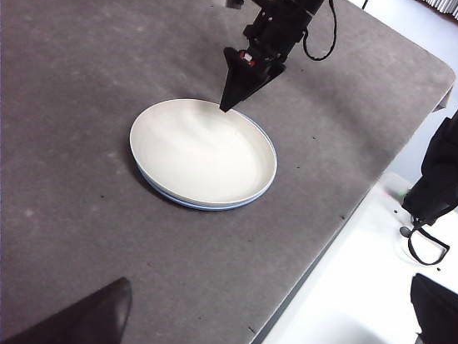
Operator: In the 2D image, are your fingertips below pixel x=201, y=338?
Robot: no
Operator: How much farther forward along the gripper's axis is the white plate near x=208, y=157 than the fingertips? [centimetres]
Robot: 43 cm
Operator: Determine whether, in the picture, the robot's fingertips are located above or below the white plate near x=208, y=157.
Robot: below
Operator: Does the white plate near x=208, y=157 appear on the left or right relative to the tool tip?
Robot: left
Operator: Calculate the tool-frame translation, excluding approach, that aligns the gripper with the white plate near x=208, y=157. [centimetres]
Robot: left: 9 cm / down: 7 cm
